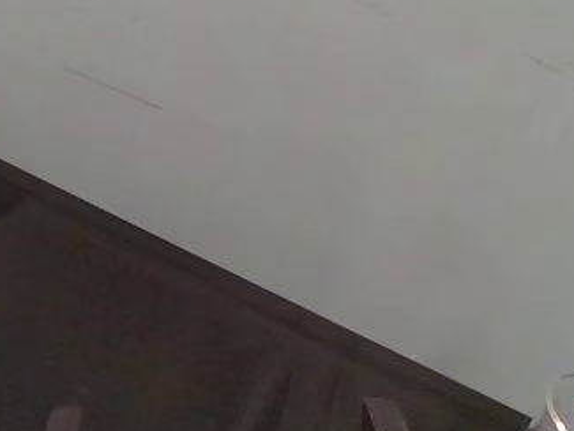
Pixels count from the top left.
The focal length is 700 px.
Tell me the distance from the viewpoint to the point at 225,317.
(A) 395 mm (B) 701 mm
A
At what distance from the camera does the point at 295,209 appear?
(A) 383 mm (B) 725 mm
B
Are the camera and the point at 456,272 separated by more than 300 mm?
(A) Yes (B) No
A
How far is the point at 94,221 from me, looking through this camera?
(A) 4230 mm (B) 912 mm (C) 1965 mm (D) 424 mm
D
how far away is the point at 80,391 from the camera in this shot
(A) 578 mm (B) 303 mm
B
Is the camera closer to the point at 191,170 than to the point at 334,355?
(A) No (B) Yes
A
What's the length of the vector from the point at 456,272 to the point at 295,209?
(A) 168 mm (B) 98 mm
A
